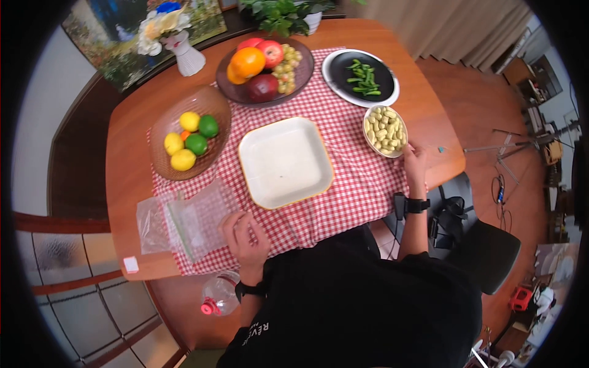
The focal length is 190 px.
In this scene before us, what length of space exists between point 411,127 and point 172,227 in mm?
786

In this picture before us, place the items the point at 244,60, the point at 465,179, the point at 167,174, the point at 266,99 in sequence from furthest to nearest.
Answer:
1. the point at 465,179
2. the point at 167,174
3. the point at 266,99
4. the point at 244,60

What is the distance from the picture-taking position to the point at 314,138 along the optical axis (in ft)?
1.495

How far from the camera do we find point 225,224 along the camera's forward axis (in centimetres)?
31.7

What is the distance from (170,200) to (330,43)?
2.658ft

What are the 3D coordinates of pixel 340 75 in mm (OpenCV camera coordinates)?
(119, -329, 495)

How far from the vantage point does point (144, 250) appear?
41.3cm

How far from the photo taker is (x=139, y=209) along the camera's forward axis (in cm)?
43.5

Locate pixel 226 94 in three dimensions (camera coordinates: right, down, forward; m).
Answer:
(-0.183, -0.220, 0.402)

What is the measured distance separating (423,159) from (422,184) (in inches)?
2.57

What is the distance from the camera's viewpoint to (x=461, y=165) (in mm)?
498

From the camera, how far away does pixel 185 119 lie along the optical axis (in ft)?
1.445

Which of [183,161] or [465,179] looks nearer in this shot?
[183,161]

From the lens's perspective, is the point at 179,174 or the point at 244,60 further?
the point at 179,174

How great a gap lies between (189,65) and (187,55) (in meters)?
0.039

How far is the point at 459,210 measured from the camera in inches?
28.28

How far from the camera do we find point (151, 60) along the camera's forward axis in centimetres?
48.7

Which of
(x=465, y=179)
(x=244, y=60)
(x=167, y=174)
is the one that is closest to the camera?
(x=244, y=60)

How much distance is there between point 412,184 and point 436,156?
20.3cm

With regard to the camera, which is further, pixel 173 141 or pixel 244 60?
pixel 173 141

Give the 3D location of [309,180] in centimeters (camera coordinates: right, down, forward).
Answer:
(2.0, -0.8, 46.2)

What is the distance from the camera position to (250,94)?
1.274 ft

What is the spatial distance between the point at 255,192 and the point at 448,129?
0.691 m
